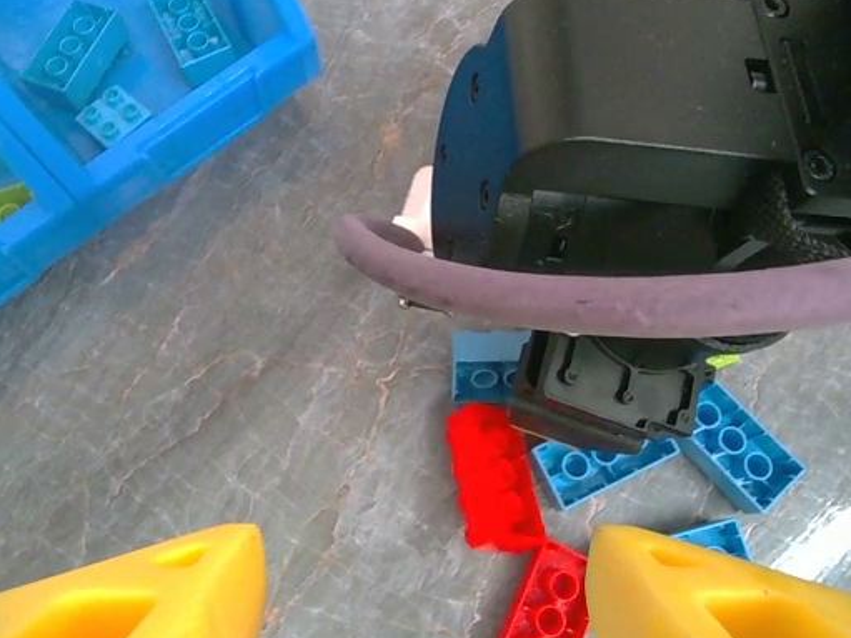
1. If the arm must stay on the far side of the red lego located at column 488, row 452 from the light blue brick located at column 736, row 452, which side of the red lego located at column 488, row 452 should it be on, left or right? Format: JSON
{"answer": "left"}
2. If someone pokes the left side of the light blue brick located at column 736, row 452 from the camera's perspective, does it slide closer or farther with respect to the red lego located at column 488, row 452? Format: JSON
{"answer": "farther"}
